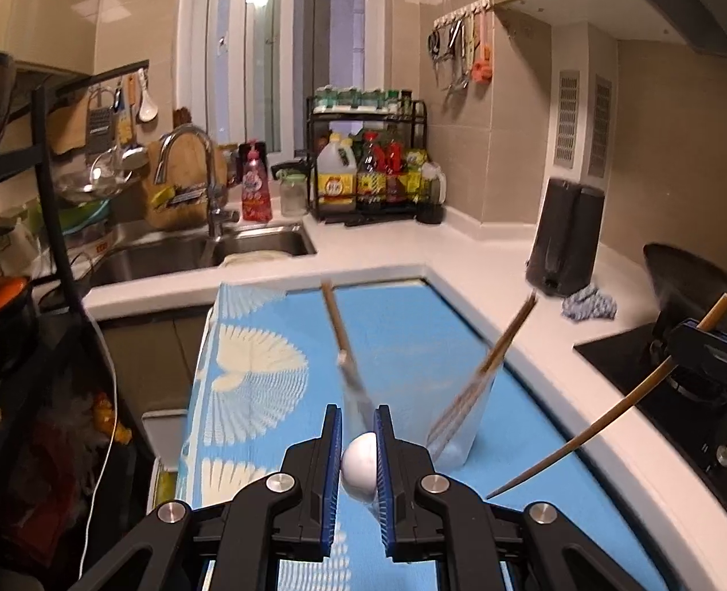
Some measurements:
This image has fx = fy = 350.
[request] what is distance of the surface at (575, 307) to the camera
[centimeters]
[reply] Its depth is about 60.7 centimeters.
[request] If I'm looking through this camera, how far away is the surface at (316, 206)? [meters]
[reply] That's 1.097 meters.
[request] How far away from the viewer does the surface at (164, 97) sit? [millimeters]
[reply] Close to 934 millimeters.
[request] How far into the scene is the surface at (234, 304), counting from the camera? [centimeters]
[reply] The surface at (234, 304) sits about 65.5 centimeters away.
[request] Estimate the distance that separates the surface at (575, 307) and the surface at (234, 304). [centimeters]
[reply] 67.1 centimeters
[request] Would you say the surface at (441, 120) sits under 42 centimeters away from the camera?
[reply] No.
